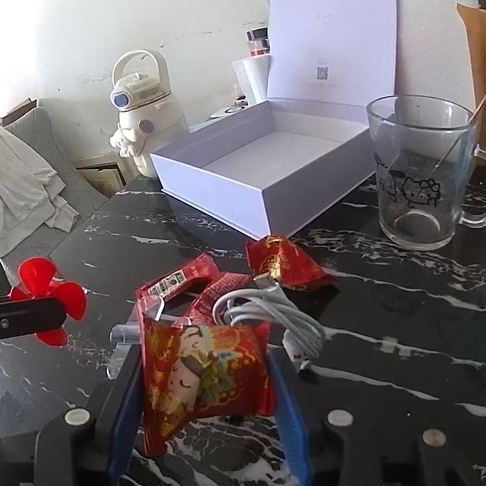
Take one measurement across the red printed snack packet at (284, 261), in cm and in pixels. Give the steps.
Real size ≈ 6.8 cm
Endpoints: (246, 244), (329, 282)
Size in the image = √((329 − 246)² + (282 − 244)²) = 91 px
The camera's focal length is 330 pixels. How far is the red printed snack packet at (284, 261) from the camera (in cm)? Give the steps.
Depth = focal length × real size ÷ size in the image = 330 × 6.8 ÷ 91 = 24.7 cm
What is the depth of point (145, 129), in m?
0.42
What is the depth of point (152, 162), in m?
0.46
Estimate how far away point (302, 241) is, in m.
0.29
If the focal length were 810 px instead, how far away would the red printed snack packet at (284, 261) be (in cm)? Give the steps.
Depth = focal length × real size ÷ size in the image = 810 × 6.8 ÷ 91 = 60.5 cm
